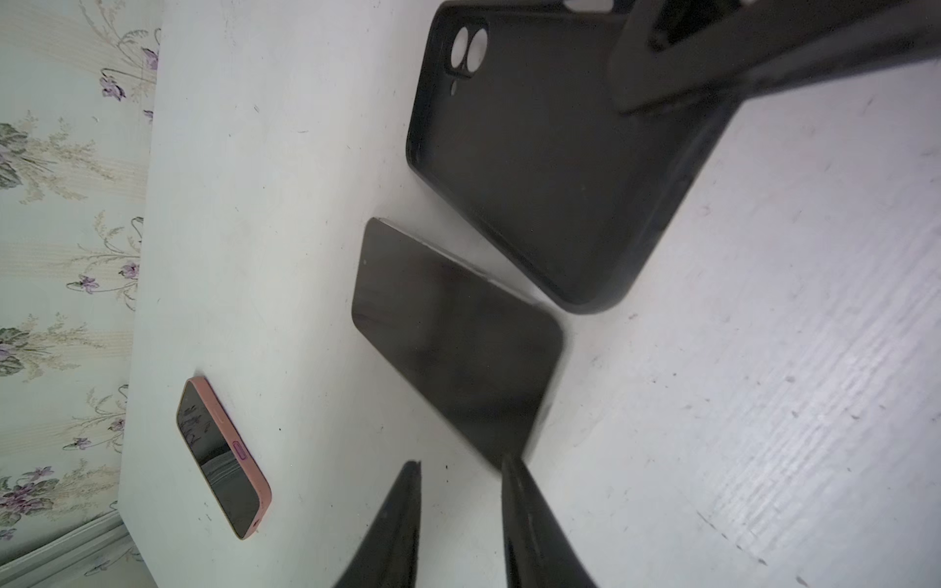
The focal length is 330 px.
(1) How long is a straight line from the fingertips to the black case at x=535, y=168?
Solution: 9.8 cm
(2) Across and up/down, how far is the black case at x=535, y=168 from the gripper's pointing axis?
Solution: right by 2.5 cm, up by 7.1 cm
